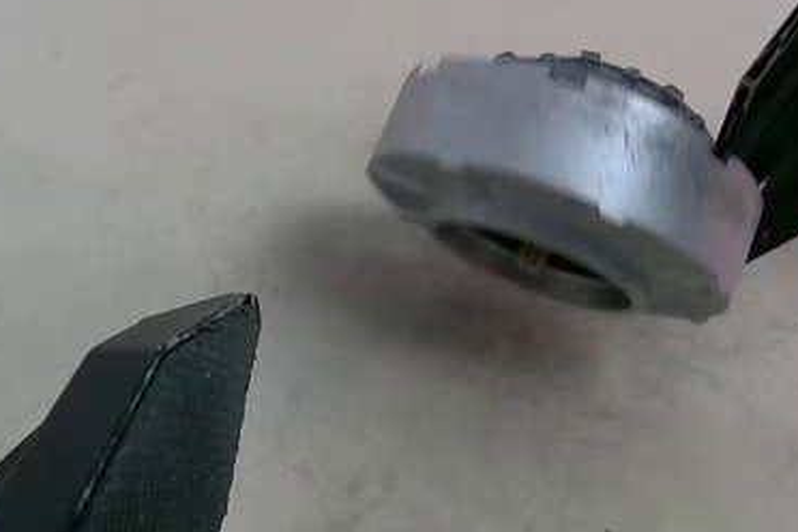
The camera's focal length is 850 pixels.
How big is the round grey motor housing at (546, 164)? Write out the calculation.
Physical span ~ 8.7 cm
Endpoints: (395, 104), (749, 246)
Apparent span = sqrt((749 - 395)**2 + (246 - 104)**2) = 381 px
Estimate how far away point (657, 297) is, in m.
0.20
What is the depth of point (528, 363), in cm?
23.7
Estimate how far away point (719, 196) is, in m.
0.18
